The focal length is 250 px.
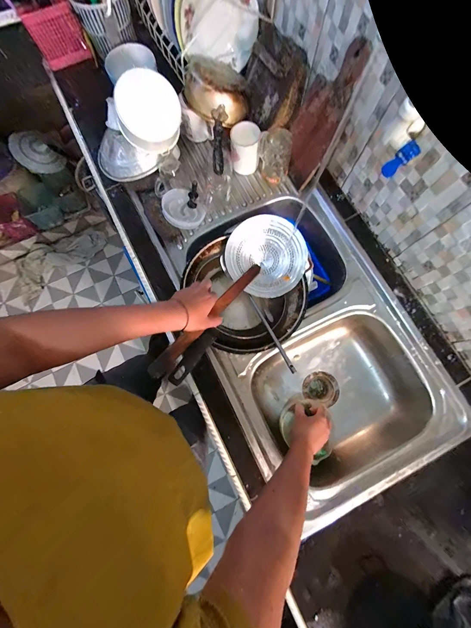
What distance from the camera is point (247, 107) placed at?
688 mm

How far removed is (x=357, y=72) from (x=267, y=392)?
2.568 feet

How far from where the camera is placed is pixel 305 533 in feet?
1.786

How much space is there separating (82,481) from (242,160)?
774 millimetres

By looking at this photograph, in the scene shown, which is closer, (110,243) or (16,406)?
(16,406)

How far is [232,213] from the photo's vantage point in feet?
2.387

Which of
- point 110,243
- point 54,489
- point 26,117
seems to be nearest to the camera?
point 54,489

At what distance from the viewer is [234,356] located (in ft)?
2.073

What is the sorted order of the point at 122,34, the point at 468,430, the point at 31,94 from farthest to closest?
the point at 31,94 > the point at 122,34 > the point at 468,430

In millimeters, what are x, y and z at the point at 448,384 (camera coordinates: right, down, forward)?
(518, 172, 609)

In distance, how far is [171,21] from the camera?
679 mm

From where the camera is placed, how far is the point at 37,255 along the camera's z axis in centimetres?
161.8

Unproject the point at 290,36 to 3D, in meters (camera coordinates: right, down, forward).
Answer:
(0.142, -0.714, 0.647)

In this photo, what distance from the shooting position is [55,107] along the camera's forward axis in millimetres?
1186

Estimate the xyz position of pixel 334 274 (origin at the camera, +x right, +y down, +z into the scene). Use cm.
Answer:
(30.4, -12.1, 76.9)

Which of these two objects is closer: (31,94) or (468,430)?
(468,430)

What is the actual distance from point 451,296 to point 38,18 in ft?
4.501

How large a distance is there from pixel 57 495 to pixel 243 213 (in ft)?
2.322

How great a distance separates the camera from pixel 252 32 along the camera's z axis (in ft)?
2.257

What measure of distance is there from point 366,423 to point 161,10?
1282mm

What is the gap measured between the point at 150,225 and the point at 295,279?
42.6 cm

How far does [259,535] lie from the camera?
1.104ft

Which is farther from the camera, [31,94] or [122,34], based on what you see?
[31,94]
